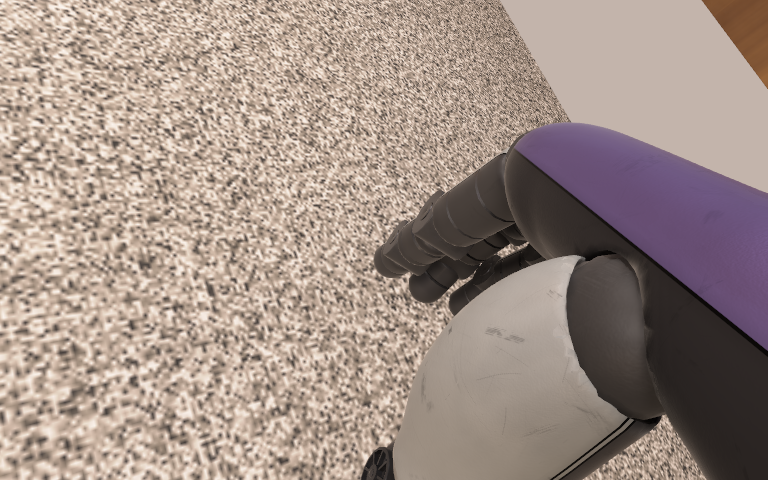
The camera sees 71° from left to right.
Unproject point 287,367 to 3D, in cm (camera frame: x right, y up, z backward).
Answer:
(-11.4, -15.0, -64.0)

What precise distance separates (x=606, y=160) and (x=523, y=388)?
0.069 metres

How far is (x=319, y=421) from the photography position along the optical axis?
63.0 cm

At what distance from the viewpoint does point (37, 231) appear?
1.822 ft

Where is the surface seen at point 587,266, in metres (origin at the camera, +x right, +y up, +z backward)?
(0.049, -0.006, -0.131)

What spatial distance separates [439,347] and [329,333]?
56.5 centimetres

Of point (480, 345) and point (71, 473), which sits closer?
point (480, 345)

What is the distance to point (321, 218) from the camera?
30.91 inches

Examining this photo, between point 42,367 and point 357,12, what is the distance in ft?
2.920

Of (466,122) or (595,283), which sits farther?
(466,122)

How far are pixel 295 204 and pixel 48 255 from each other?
31.4cm

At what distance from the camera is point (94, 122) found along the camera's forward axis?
0.653 metres

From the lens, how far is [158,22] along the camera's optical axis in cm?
79.1

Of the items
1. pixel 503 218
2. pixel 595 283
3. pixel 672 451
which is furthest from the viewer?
pixel 672 451

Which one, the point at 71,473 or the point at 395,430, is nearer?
the point at 71,473

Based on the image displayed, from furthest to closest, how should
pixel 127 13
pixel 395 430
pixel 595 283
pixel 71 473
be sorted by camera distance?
1. pixel 127 13
2. pixel 395 430
3. pixel 71 473
4. pixel 595 283

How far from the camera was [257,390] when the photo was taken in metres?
0.606

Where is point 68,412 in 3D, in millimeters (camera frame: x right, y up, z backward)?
(-287, -157, -495)

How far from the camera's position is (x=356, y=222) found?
821mm

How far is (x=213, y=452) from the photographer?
548 millimetres

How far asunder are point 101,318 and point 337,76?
0.599 m

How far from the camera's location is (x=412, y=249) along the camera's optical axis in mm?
301

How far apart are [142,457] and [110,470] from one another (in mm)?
28
